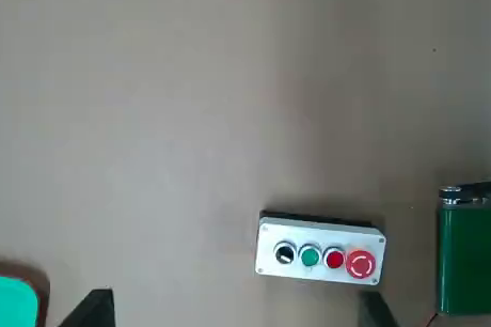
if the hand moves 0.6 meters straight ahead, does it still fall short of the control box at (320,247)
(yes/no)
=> no
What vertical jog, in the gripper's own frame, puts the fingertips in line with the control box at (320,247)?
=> The up/down offset of the control box at (320,247) from the tool axis, in the gripper's own frame, is 0.111 meters down.
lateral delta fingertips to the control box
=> With respect to the gripper tips, the lateral displacement of the control box is 0.081 meters to the right.
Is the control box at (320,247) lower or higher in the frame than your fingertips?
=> The control box at (320,247) is higher in the frame.
